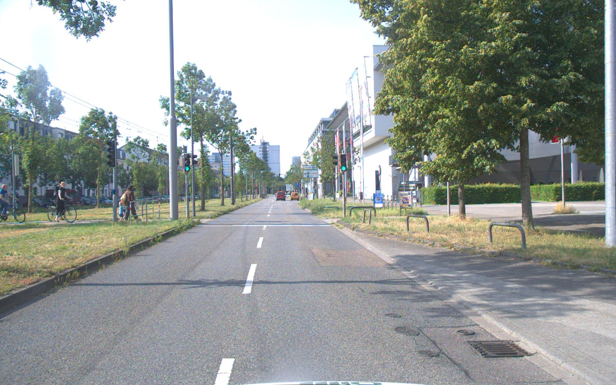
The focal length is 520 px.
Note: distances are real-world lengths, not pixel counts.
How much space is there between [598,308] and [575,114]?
9024 millimetres

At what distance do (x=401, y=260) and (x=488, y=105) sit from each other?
4388 mm

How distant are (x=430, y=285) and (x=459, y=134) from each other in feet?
20.6

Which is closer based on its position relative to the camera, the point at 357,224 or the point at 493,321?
the point at 493,321

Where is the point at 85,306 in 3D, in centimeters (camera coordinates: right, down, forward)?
(-303, 149, 689)

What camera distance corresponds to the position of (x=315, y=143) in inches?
2403

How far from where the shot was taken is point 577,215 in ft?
72.2

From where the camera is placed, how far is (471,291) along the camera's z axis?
7.73 metres

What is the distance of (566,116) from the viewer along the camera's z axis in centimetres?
1408

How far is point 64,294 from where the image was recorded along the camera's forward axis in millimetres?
7641

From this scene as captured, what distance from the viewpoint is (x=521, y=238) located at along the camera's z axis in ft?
44.3

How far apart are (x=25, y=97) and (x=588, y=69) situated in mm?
32040

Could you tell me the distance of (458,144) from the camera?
14285 millimetres

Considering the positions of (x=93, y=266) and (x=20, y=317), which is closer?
(x=20, y=317)

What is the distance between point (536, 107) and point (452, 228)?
198 inches

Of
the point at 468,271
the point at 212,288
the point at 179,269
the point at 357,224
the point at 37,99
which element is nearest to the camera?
the point at 212,288

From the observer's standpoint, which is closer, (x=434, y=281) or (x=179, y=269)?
(x=434, y=281)

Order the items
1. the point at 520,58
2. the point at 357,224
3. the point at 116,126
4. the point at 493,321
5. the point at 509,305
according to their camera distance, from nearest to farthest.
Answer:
the point at 493,321, the point at 509,305, the point at 520,58, the point at 357,224, the point at 116,126

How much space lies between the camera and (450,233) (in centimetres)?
1494

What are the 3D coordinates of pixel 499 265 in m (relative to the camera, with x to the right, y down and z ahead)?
(3.57, 1.39, 9.91)

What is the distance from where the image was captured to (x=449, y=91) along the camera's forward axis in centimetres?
1263

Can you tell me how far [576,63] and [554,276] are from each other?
7.28 m

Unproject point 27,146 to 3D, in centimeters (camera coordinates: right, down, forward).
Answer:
(-3101, -441, 5621)
